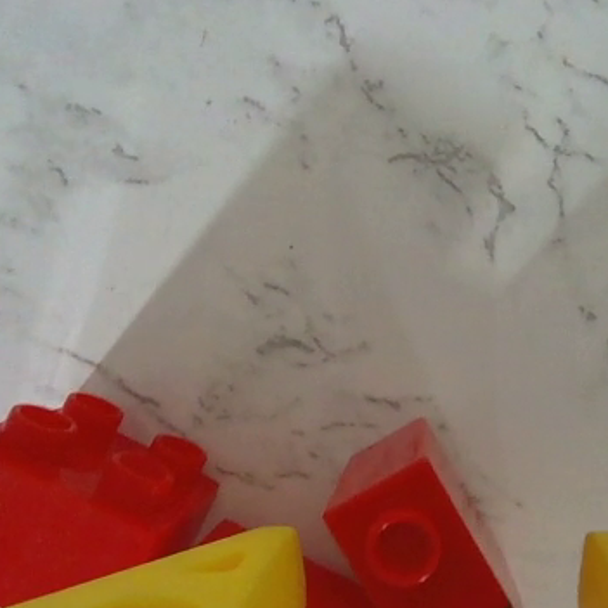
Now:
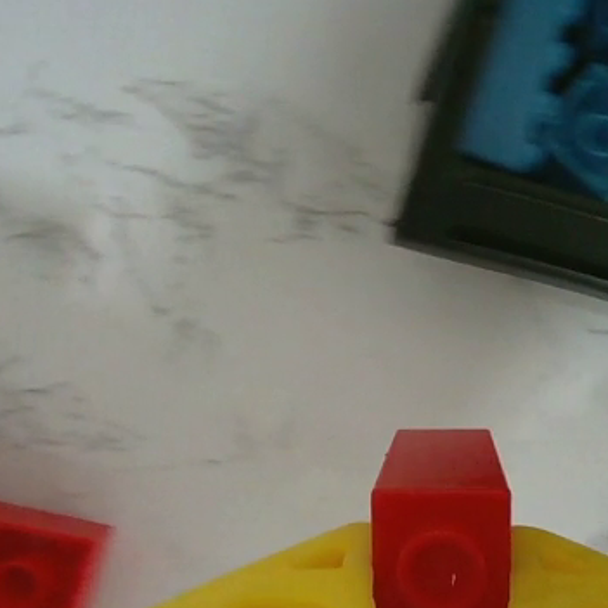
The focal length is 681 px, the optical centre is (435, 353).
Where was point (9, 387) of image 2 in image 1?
[349, 387]
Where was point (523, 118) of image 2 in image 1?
out of view
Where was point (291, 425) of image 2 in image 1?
out of view
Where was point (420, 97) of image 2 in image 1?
out of view
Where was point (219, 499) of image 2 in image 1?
out of view
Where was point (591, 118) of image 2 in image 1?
out of view
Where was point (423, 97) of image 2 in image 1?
out of view
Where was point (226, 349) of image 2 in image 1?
out of view
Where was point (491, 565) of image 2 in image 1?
on the gripper
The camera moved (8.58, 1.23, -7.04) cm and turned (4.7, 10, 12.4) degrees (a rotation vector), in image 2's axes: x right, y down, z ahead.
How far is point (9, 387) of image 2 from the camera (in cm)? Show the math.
Match in image 1: (349, 387)
Lens distortion: small
With the camera's turn undone = (349, 387) rotated by (-4.7, -10, -12.4) degrees = (240, 477)
Disparity in x = 240 − 9 = 231 px
Pixels from centre = 240 − 435 = -195 px
Depth = (focal length × move right − pixels from centre × move ahead) / disparity = (681 × 8.58 − (-195) × (-7.04)) / 231 = (5842.98 − 1372.8) / 231 = 4470.18 / 231 = 19.4 cm
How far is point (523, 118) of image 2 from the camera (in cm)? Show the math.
Match in image 1: out of view, so can't triangulate
Estimated depth ≈ 18.8 cm
